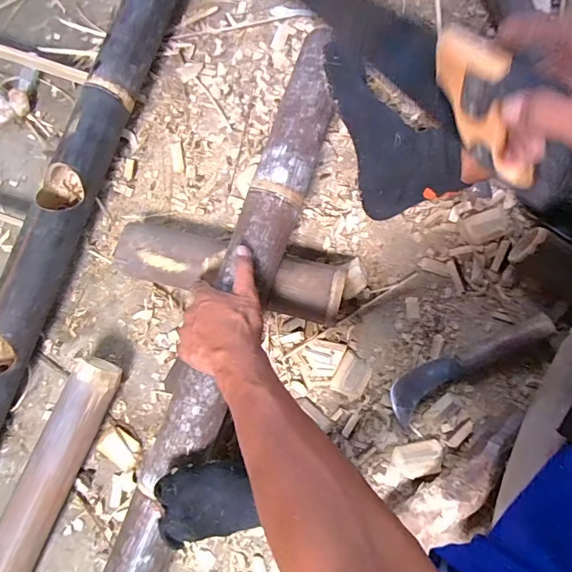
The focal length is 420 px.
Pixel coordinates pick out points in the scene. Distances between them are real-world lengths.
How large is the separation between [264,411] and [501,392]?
0.39 meters

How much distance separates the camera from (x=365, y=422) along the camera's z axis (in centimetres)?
57.6

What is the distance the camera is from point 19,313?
53.5 cm

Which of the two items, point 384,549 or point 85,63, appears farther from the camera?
point 85,63

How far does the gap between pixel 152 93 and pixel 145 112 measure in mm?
36

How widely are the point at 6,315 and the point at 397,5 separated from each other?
0.73 metres

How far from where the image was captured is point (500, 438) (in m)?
0.53

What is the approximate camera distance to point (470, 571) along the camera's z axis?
0.34 meters

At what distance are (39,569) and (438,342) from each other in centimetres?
62.3

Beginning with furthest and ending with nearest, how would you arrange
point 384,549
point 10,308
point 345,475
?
point 10,308 → point 345,475 → point 384,549

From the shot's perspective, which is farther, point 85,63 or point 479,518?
point 85,63

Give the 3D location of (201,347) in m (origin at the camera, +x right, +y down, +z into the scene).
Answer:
(-0.091, 0.066, 0.452)

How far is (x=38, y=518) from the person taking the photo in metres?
0.51

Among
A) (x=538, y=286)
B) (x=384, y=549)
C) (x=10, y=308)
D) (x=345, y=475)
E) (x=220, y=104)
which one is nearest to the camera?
(x=384, y=549)

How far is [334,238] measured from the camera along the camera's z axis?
0.61 m

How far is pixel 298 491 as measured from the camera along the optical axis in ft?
0.94

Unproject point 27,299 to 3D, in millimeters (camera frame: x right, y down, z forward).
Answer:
(-332, 18, 542)

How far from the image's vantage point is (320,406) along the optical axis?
1.904ft

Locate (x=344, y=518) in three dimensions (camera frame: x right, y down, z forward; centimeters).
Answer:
(3.7, 14.7, 26.6)

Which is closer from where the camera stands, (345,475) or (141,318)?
(345,475)

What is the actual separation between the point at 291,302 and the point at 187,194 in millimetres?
233

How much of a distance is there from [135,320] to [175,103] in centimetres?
33.6

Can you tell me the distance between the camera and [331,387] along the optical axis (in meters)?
0.58
